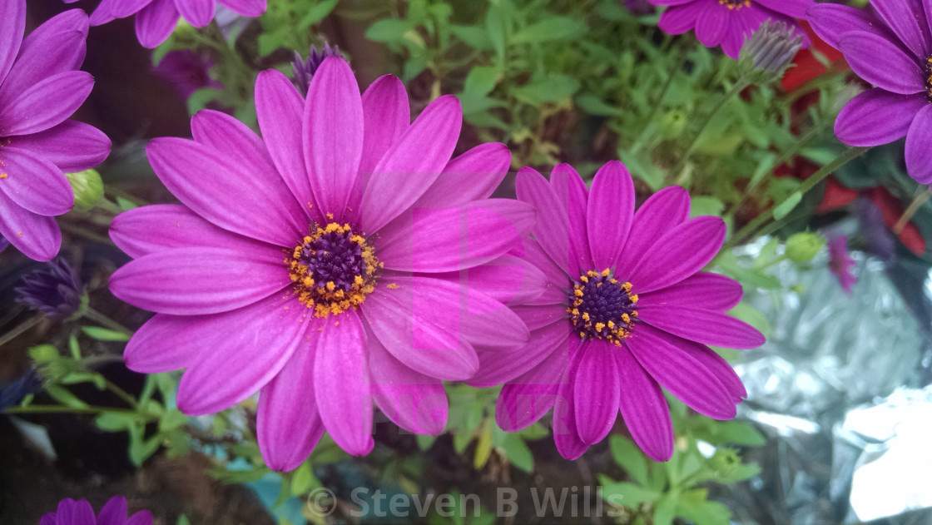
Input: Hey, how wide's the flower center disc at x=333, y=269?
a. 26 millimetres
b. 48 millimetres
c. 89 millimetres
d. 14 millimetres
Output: d
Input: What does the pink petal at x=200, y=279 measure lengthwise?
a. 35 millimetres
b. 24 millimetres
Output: b
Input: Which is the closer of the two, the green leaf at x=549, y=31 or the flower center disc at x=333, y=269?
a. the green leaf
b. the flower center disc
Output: b
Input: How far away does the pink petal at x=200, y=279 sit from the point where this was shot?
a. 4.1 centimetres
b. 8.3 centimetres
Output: b
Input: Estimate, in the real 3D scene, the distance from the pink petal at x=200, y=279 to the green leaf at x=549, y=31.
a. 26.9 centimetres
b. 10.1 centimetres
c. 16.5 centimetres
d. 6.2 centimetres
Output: b
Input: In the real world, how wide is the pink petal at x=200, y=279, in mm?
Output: 8 millimetres.
